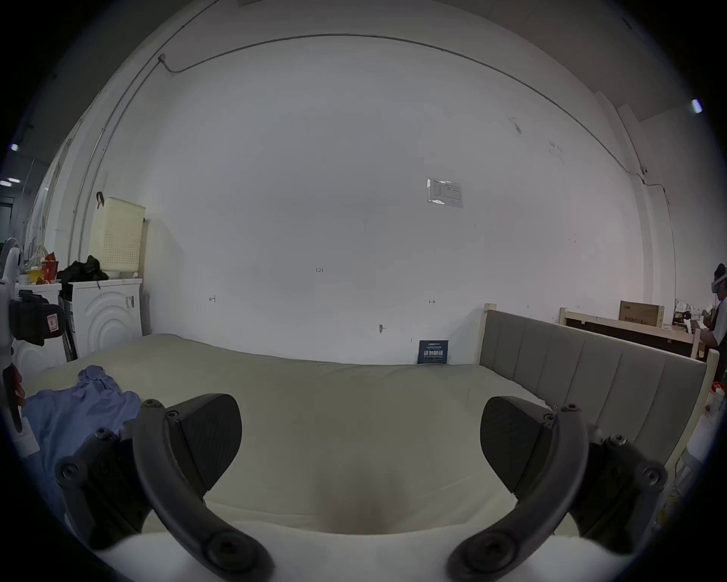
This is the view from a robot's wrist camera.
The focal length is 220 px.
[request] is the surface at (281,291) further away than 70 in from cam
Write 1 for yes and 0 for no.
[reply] 0
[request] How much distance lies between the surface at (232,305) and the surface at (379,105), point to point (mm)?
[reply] Around 1521 mm, point to point.
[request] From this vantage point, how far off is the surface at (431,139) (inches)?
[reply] 42.4 in, roughly.
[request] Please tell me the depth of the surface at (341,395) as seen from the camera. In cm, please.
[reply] Roughly 72.1 cm.
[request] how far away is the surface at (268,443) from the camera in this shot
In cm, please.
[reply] Close to 41.4 cm.
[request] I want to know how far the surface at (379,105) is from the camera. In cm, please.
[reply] Looks like 104.0 cm.
